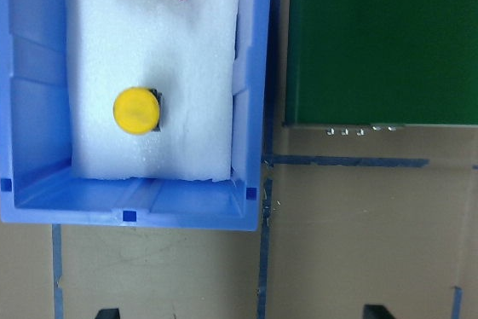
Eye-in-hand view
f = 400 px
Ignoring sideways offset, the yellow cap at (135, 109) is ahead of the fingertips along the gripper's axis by 17.7 cm.
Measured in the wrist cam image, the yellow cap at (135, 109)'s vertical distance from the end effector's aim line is 9.2 cm up.
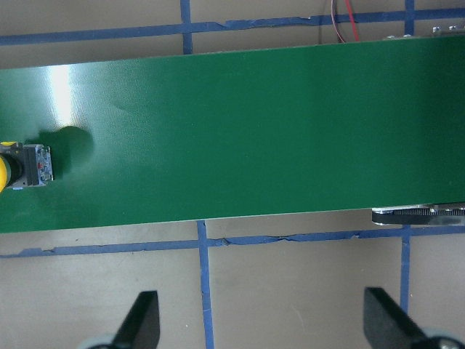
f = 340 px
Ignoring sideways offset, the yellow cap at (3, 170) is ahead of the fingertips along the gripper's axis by 10.5 cm.
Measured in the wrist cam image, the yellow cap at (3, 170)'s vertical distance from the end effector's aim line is 4.9 cm up.
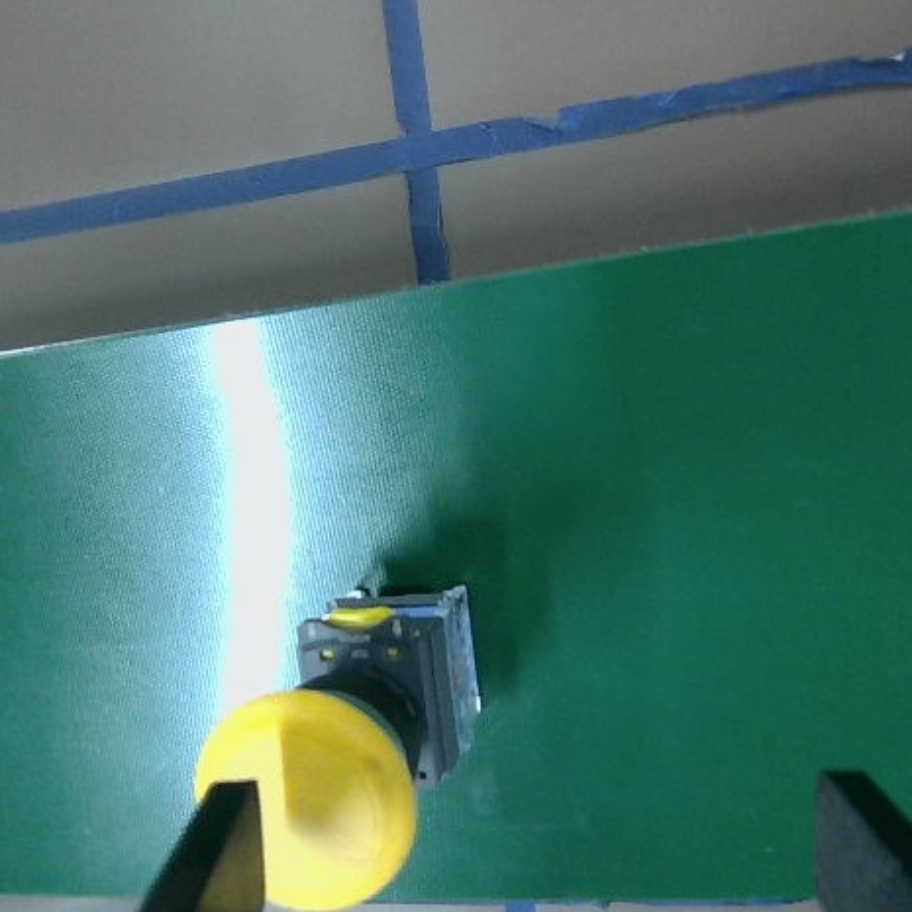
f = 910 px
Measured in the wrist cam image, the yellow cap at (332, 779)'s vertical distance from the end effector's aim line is 0.3 cm up.
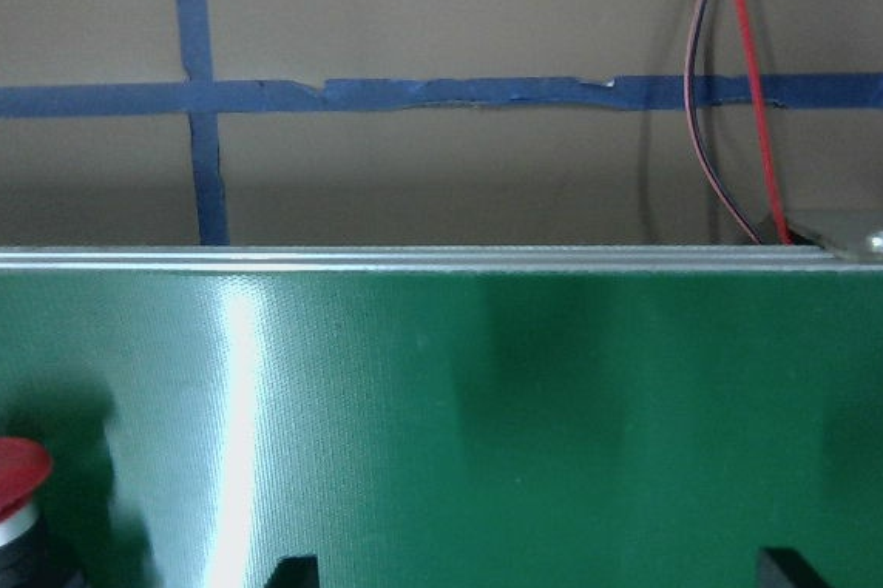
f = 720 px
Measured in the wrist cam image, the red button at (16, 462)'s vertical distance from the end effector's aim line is 1.7 cm up.
